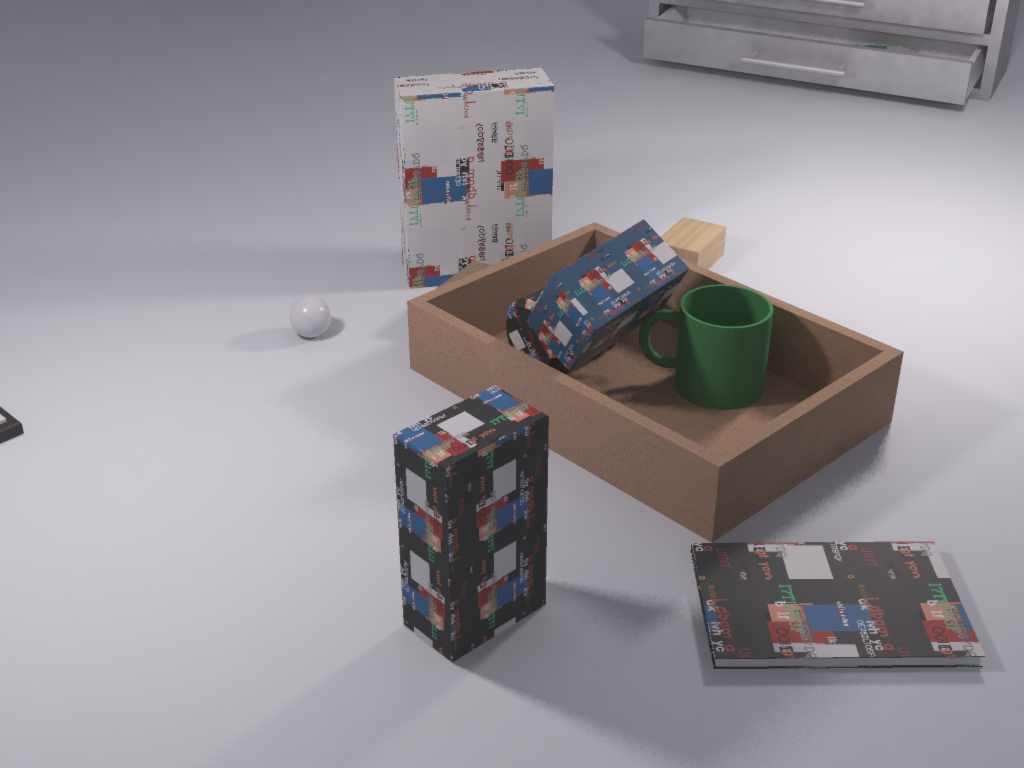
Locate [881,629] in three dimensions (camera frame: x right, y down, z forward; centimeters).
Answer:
(27.1, 18.0, 98.7)

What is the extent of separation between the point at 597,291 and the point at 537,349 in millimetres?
117

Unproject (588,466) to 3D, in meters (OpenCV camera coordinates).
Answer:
(0.067, 0.072, 1.173)

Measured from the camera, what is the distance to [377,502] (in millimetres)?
1137

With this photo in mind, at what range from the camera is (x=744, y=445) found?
1076 mm

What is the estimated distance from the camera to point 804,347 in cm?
127.1

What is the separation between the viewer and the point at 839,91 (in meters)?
2.013

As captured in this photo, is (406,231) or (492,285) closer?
(492,285)

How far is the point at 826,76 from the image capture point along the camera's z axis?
197.8 cm

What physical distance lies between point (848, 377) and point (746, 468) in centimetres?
15.1

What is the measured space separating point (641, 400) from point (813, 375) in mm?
165

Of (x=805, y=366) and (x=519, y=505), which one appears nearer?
(x=519, y=505)

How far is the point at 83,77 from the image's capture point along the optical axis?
2.068 m

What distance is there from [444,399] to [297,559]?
0.859 feet

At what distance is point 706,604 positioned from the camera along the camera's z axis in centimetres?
101.0

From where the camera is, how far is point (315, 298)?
1.362m

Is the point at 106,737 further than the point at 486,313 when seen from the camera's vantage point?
No
